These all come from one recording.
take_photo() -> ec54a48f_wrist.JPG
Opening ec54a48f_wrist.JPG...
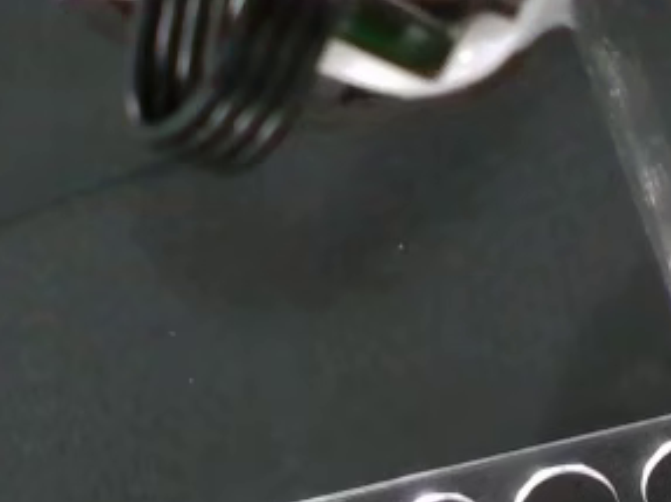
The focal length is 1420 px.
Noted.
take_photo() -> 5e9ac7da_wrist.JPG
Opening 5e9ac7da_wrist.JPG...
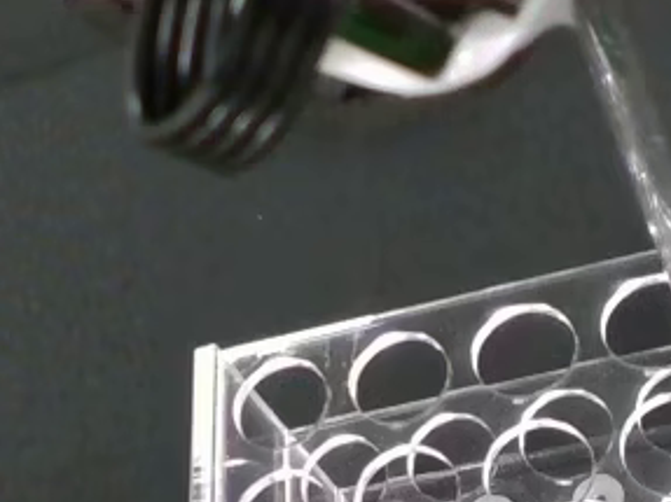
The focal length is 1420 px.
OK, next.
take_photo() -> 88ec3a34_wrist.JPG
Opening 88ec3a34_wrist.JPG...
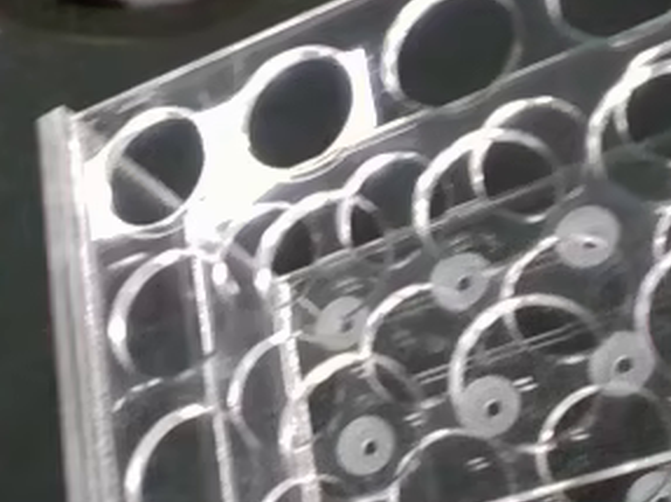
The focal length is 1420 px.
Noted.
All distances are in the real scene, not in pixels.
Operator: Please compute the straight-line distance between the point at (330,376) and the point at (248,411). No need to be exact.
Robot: About 3 cm, straight-line.
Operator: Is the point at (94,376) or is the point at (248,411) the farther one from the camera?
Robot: I think the point at (248,411).
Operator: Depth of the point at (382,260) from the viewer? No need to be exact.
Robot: About 26 cm from the camera.
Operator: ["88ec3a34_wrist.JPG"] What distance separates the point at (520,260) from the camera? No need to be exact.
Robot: Estimated at 25 cm.
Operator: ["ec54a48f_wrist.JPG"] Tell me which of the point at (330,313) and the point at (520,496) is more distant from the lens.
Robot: The point at (330,313), by depth.
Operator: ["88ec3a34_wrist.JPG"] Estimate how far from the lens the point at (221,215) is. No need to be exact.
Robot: I'd say 24 cm.
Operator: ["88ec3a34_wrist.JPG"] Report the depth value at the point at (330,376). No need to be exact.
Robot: 26 cm or so.
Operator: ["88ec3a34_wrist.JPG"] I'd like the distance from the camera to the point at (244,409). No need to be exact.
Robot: The point at (244,409) sits about 23 cm away.
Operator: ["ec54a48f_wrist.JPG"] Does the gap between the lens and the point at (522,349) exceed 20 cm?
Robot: Yes.
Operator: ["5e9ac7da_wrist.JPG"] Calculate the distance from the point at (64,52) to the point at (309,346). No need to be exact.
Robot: They're about 22 cm apart.
